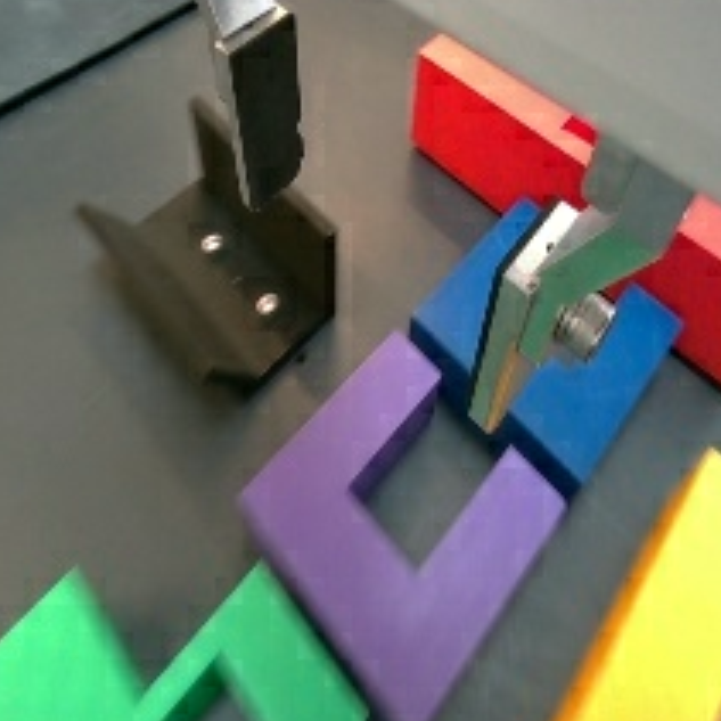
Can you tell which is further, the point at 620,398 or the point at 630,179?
the point at 620,398

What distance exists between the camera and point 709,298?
27.8 centimetres

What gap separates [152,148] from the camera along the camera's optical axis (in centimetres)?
37.0

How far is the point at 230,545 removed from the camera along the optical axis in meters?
0.24

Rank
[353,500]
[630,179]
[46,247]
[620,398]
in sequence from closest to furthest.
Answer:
[630,179] < [353,500] < [620,398] < [46,247]

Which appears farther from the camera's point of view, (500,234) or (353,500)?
(500,234)

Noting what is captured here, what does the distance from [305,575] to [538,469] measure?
0.382 feet

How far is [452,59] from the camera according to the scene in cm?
33.6

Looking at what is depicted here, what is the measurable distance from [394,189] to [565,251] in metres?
0.26

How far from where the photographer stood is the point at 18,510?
245 millimetres

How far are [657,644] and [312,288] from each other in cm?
20.4

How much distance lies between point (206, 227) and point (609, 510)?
25.4 cm

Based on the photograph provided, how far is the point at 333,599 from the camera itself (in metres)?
0.20

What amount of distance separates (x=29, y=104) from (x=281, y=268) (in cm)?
23.5

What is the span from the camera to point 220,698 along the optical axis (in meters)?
0.21

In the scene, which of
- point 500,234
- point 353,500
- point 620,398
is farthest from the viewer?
point 500,234

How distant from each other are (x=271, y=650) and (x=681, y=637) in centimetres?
15.2

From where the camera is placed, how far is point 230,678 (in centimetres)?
19.3

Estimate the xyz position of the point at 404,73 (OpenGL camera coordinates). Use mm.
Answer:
(35, 169, -424)

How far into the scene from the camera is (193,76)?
16.18 inches

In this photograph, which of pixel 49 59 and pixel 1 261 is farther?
pixel 49 59

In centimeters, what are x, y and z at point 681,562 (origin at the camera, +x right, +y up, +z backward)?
(12.7, -6.0, -21.1)

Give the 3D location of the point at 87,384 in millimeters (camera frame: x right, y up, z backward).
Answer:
(-146, -10, -279)
